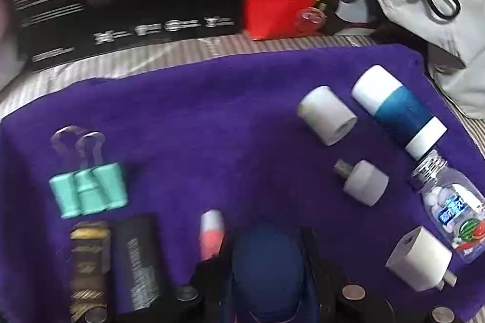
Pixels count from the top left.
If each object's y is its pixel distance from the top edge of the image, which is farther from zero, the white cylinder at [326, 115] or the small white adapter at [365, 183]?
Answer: The small white adapter
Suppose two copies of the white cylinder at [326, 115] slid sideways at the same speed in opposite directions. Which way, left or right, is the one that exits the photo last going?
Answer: Left
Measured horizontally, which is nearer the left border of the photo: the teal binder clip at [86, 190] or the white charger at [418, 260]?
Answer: The teal binder clip
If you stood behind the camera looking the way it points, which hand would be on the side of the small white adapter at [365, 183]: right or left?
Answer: Right
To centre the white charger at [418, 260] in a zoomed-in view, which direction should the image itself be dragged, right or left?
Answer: Left
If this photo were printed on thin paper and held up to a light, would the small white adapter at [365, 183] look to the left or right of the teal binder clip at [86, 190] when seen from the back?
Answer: Left
